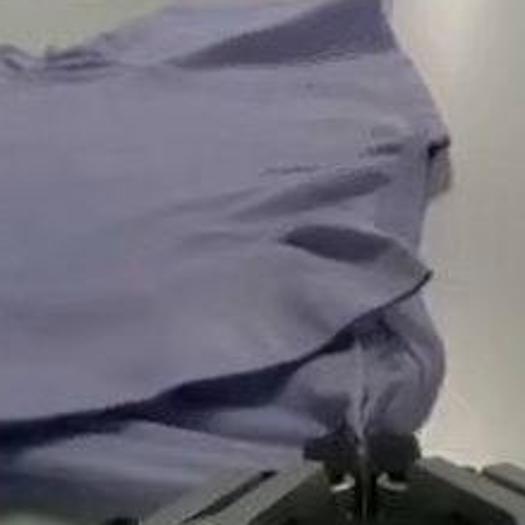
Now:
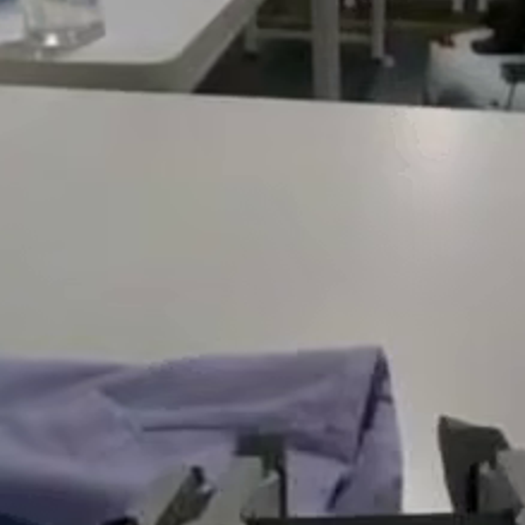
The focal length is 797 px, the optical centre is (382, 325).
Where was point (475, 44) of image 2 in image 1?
out of view
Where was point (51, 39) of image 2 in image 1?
out of view
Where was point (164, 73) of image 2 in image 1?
out of view
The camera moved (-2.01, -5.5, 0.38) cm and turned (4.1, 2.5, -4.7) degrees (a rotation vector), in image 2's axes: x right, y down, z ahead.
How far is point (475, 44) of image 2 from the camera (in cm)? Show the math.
In image 1: out of view, so can't triangulate
Estimated depth: about 227.8 cm
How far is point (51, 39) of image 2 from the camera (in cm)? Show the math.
In image 1: out of view, so can't triangulate
Estimated depth: about 67.2 cm
